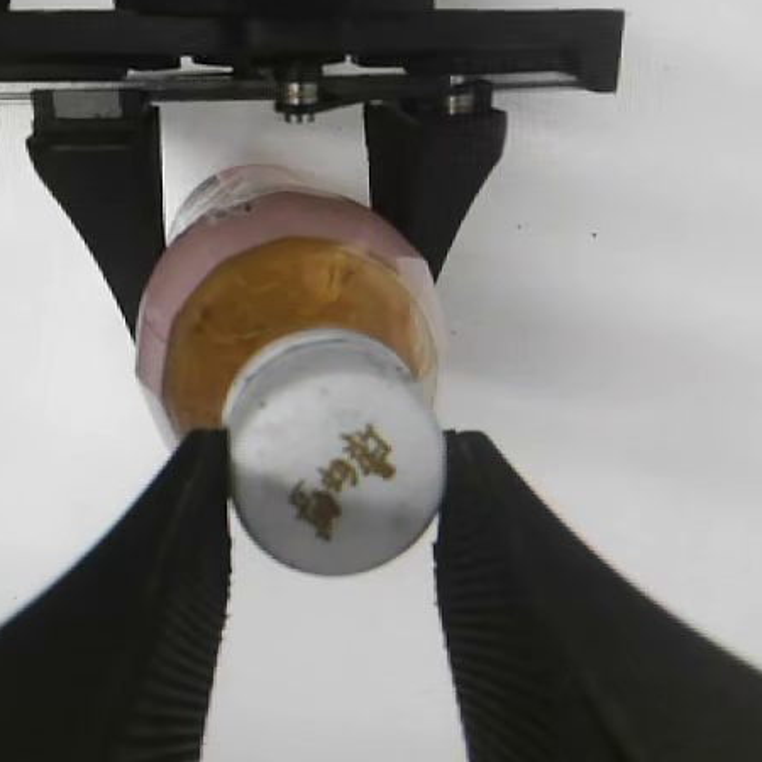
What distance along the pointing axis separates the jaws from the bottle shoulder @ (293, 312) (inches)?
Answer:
0.9
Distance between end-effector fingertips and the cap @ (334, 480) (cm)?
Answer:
1.8
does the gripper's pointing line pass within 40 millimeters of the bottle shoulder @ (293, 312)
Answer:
yep
